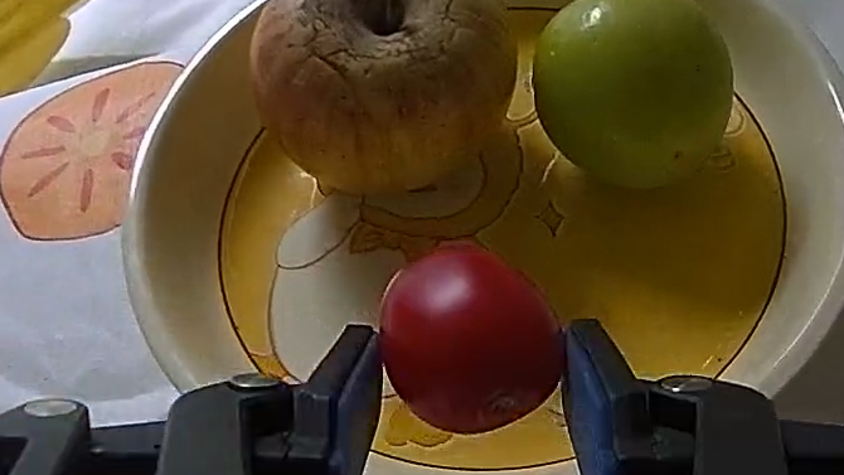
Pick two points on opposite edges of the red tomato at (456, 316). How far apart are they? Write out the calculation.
Actual size ≈ 3.0 cm
Edge pixels: (426, 256), (509, 421)
Apparent size = √((509 - 426)² + (421 - 256)²) = 185 px
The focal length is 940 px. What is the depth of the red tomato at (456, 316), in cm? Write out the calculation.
Depth = focal length · actual size / apparent size = 940 · 3.0 / 185 = 15.2 cm
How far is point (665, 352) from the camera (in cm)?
22.9
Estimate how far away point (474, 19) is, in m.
0.242
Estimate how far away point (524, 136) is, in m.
0.282
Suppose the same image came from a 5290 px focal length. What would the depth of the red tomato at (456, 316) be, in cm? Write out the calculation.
Depth = focal length · actual size / apparent size = 5290 · 3.0 / 185 = 85.8 cm
